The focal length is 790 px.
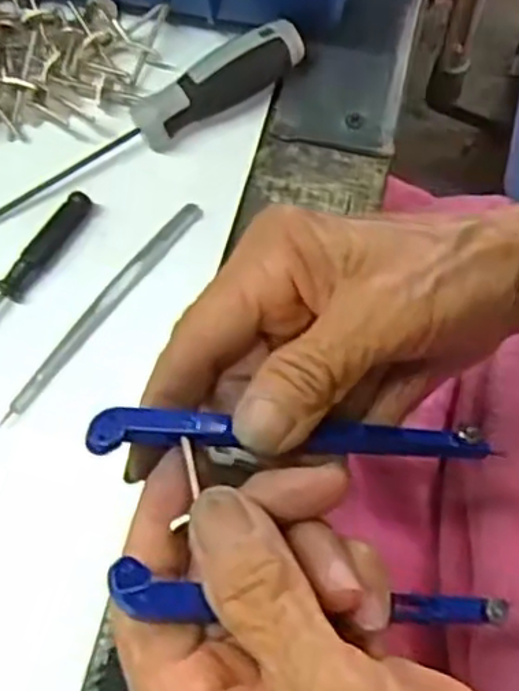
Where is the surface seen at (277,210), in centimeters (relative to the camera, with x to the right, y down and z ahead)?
(0.5, -4.0, 23.1)

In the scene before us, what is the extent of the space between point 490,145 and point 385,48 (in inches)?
32.67

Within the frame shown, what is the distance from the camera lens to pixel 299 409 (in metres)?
0.21

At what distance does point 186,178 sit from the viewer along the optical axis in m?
0.32

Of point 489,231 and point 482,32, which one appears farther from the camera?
point 482,32

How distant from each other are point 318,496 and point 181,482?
3.6 centimetres

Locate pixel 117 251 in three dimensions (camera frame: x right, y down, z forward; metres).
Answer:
(-0.056, -0.037, 0.308)

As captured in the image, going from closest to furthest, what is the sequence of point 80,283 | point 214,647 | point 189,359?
point 214,647
point 189,359
point 80,283

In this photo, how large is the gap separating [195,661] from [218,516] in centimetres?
3.1

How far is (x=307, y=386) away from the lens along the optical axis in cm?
21.5

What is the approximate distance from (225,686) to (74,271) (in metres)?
0.17

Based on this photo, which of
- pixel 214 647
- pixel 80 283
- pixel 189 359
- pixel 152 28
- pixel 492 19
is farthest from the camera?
pixel 492 19

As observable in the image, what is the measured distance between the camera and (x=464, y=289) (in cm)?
21.6

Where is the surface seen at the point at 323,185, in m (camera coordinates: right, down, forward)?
(0.026, -0.065, 0.317)

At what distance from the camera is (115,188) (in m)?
0.32

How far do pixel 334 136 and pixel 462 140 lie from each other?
2.848 feet

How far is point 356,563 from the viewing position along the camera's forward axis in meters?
0.20

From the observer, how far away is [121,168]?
32.2 cm

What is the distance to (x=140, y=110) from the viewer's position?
31.4cm

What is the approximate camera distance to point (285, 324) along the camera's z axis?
0.23 meters

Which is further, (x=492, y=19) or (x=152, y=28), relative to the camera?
(x=492, y=19)

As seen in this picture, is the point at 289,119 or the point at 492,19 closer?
the point at 289,119

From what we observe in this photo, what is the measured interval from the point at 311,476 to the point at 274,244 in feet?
0.22
